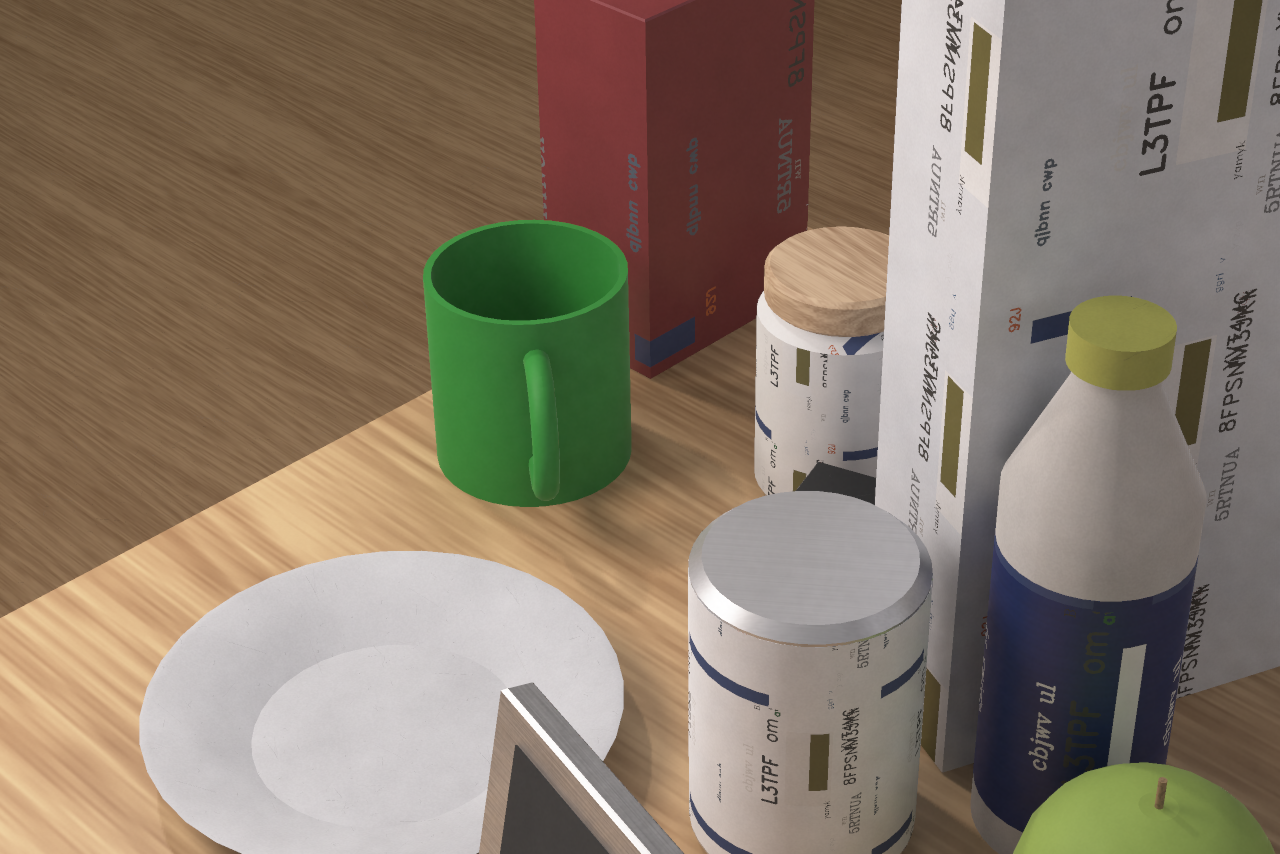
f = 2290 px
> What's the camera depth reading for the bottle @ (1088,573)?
66.1 centimeters.
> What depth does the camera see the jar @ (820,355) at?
83.8 centimeters.
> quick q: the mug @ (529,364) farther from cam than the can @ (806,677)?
Yes.
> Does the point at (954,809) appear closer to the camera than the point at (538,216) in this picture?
Yes.
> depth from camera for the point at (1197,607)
77.7 centimeters.
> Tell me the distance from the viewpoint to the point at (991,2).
61.8 centimeters.
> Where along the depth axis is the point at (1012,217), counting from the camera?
65.2 centimeters.
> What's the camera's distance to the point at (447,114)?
294.7 centimeters.
